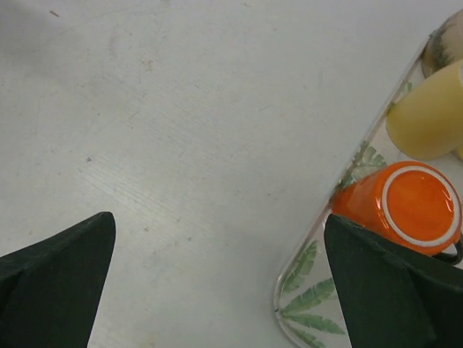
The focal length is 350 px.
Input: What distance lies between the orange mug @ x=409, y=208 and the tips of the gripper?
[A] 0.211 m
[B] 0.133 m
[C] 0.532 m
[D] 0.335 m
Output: [A] 0.211 m
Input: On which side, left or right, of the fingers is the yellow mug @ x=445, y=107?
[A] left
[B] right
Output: [B] right
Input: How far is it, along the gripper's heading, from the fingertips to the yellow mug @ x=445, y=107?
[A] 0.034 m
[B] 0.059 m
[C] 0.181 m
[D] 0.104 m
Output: [C] 0.181 m
